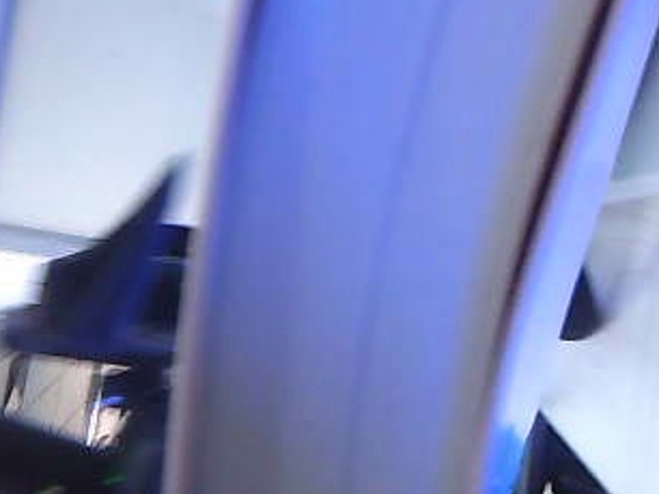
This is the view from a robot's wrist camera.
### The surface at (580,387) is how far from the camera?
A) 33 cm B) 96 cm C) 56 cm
C) 56 cm

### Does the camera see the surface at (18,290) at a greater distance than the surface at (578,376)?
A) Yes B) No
A) Yes

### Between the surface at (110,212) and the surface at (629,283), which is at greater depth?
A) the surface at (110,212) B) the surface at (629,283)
A) the surface at (110,212)

